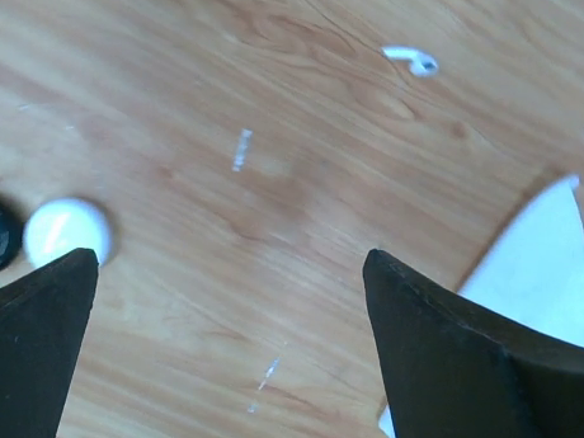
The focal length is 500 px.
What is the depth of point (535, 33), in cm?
30.0
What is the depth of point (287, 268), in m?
0.315
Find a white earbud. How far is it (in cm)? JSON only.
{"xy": [424, 65], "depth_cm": 29.1}
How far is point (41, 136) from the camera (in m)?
0.298
